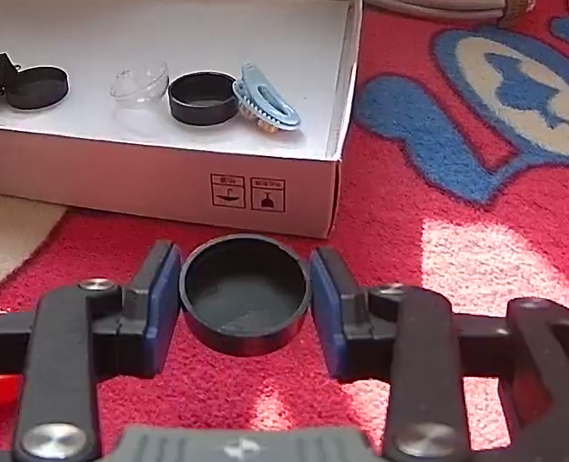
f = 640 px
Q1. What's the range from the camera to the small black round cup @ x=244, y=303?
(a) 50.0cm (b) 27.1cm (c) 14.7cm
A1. c

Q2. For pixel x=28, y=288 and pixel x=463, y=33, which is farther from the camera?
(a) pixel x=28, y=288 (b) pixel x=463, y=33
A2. b

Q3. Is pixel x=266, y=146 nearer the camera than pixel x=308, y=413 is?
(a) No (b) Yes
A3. a

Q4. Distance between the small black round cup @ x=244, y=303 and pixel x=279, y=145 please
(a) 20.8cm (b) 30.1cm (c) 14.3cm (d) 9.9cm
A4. c

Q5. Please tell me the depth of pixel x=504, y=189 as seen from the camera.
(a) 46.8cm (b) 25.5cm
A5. b

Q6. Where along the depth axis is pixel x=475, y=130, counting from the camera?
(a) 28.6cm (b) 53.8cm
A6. a

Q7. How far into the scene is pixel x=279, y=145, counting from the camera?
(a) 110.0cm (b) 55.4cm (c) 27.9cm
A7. c

